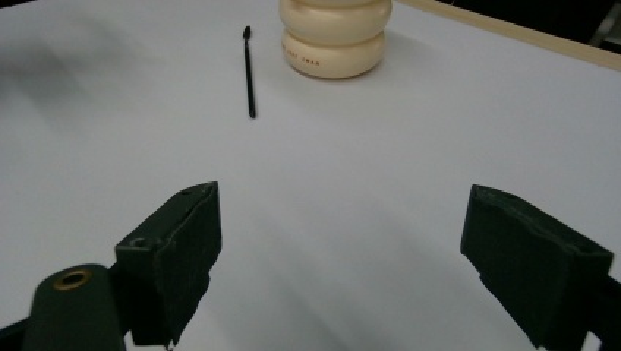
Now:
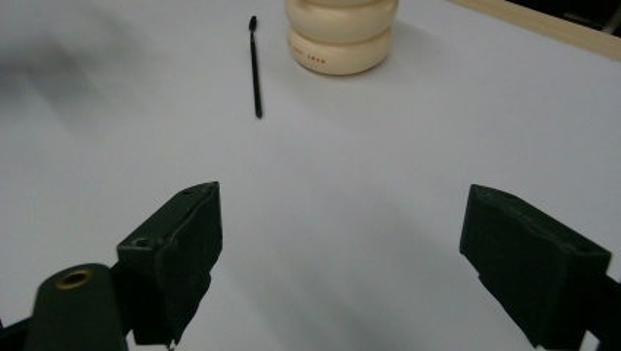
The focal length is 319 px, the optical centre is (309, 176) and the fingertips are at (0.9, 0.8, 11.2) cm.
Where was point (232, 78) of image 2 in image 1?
[225, 82]
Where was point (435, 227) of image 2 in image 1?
[433, 231]
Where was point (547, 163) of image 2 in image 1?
[545, 163]
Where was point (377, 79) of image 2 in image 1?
[371, 83]
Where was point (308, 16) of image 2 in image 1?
[302, 18]
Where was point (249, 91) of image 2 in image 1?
[242, 93]
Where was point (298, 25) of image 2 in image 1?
[292, 28]
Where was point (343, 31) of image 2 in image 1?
[337, 33]
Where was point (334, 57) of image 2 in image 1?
[329, 60]
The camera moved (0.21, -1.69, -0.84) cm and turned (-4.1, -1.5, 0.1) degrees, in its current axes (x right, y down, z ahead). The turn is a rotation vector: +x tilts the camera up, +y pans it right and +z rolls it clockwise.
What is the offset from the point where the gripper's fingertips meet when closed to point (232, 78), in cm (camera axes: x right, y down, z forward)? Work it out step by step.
In image 1: (225, 82)
Lens distortion: small
Without the rotation = (225, 82) rotated by (4.1, 1.5, -0.1) degrees = (232, 57)
Shift in y = 57 - 78 = -21 px
Pixels from centre = 57 - 176 = -119 px
Depth = (focal length · move down - pixels from centre · move ahead) / shift = (319 · (-1.69) - (-119) · (-0.84)) / (-21) = (-539.11 - 99.96) / (-21) = -639.07 / (-21) = 30.4 cm
Right of the camera = (x - centre x) · depth / focal length = (232 - 309) · 30.4 / 319 = -7.3 cm
Down from the camera = (y - centre y) · depth / focal length = (78 - 176) · 30.4 / 319 = -9.3 cm
From the fingertips = (right, down, depth) - fingertips = (-7.3, -9.3, 30.4) - (0.9, 0.8, 11.2) = (-8.2, -10.1, 19.2) cm
If I closed now, would that point be between the fingertips? no
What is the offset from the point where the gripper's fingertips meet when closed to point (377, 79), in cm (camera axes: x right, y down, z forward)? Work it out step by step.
In image 1: (371, 83)
Lens distortion: small
Without the rotation = (371, 83) rotated by (4.1, 1.5, -0.1) degrees = (381, 57)
Shift in y = 57 - 79 = -22 px
Pixels from centre = 57 - 176 = -119 px
Depth = (focal length · move down - pixels from centre · move ahead) / shift = (319 · (-1.69) - (-119) · (-0.84)) / (-22) = (-539.11 - 99.96) / (-22) = -639.07 / (-22) = 29.0 cm
Right of the camera = (x - centre x) · depth / focal length = (377 - 309) · 29.0 / 319 = 6.2 cm
Down from the camera = (y - centre y) · depth / focal length = (79 - 176) · 29.0 / 319 = -8.8 cm
From the fingertips = (right, down, depth) - fingertips = (6.2, -8.8, 29.0) - (0.9, 0.8, 11.2) = (5.3, -9.6, 17.8) cm
If I closed now, would that point be between the fingertips? no
